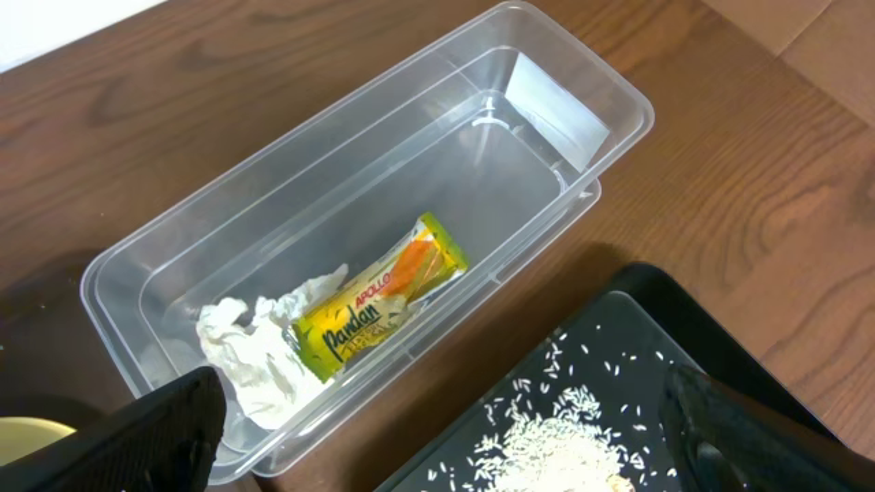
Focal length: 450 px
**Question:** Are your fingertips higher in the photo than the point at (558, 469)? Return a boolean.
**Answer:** True.

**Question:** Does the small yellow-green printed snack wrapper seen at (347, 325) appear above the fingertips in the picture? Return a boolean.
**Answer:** True.

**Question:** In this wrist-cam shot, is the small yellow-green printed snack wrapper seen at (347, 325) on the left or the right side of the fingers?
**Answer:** The answer is left.

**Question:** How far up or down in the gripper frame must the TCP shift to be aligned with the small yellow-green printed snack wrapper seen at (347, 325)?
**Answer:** Go 10.0 centimetres down.

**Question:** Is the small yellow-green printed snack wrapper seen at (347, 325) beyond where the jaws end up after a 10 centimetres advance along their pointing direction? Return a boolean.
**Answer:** True

